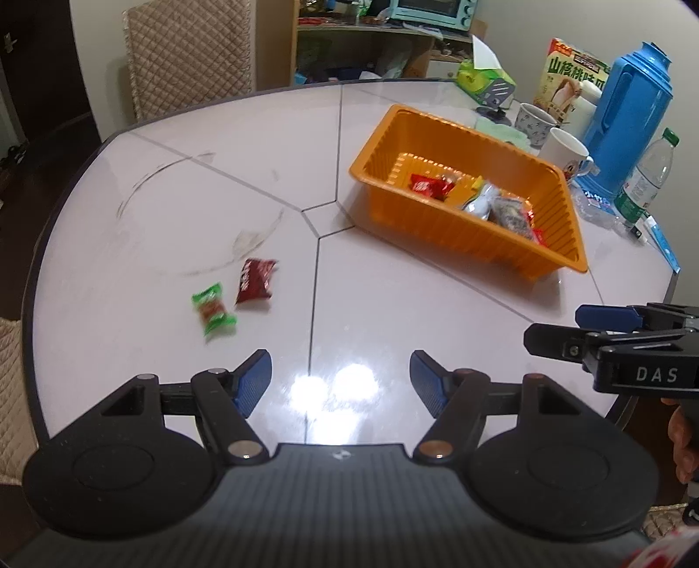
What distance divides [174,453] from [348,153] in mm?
443

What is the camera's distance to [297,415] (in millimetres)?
233

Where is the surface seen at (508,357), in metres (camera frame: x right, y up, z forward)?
(0.162, -0.078, 0.279)

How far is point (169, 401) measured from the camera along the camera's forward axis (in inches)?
3.20

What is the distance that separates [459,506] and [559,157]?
0.573 metres

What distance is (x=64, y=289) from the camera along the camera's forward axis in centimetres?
26.3

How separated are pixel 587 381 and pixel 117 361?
1.543 feet

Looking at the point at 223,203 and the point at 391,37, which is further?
the point at 391,37

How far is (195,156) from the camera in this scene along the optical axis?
0.407 meters

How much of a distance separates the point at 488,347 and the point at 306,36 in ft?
4.699

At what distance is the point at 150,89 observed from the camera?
820 millimetres

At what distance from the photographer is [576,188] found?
19.43 inches

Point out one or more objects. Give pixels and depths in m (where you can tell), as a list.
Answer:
- blue thermos (629, 114)
- water bottle (647, 179)
- snack box (568, 74): 0.501 m
- tissue pack (485, 79): 0.602 m
- round table (219, 175): 0.384 m
- green candy (214, 311): 0.258 m

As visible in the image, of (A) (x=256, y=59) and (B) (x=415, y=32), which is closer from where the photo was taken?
(B) (x=415, y=32)

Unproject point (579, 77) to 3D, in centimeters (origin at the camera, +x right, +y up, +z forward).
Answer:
(54.7, 45.6, 48.8)

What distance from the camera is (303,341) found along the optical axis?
270mm

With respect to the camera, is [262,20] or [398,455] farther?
[262,20]

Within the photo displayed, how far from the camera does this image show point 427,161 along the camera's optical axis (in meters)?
0.447
